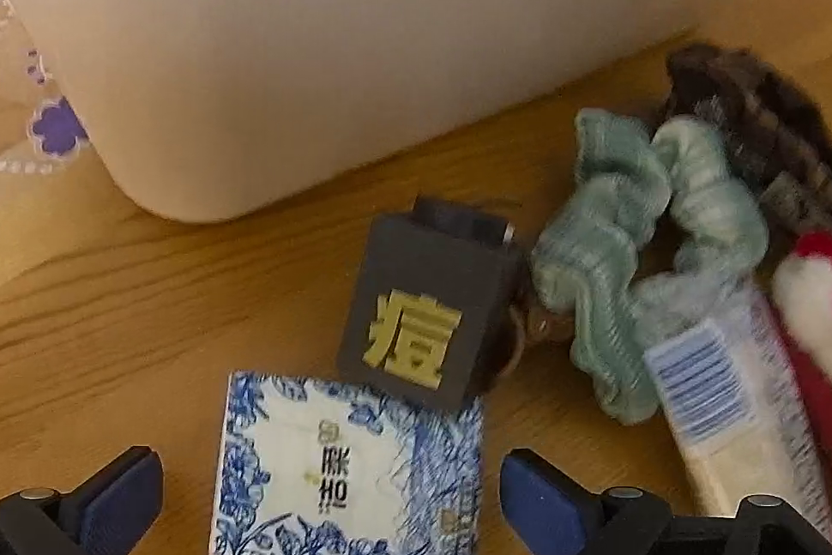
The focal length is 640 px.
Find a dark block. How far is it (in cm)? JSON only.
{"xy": [425, 314], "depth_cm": 14.7}
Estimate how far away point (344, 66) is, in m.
0.127
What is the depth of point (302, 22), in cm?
10.7
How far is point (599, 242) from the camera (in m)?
0.162
